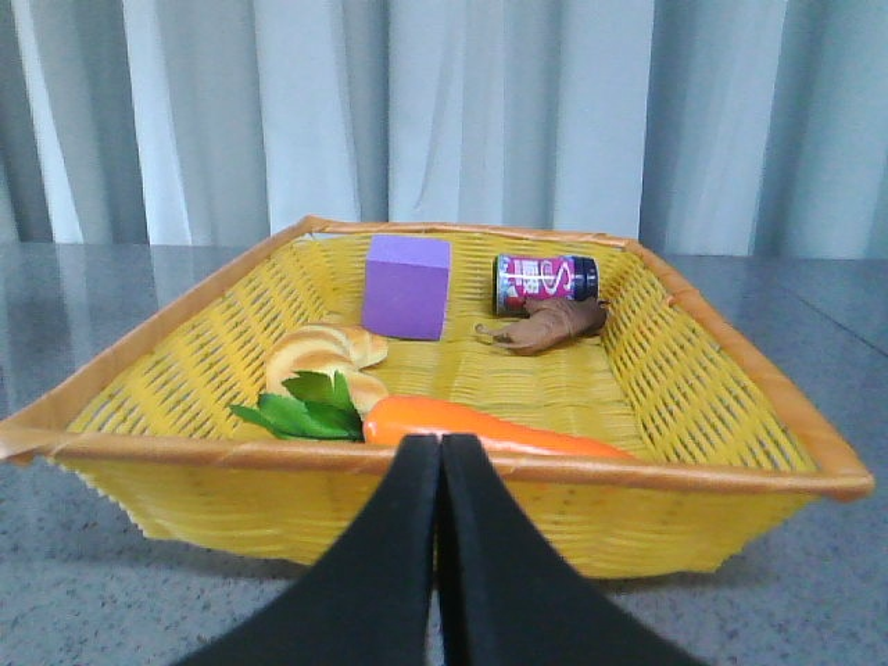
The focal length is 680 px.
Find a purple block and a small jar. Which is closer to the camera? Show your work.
Purple block: at (408, 267), depth ≈ 47.3 cm
Small jar: at (569, 276), depth ≈ 52.2 cm
Comparison: 47.3 < 52.2
Answer: purple block
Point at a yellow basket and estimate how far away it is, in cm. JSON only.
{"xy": [736, 451], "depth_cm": 28.9}
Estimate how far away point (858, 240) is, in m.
0.757
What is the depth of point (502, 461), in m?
0.217
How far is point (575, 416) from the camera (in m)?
0.393
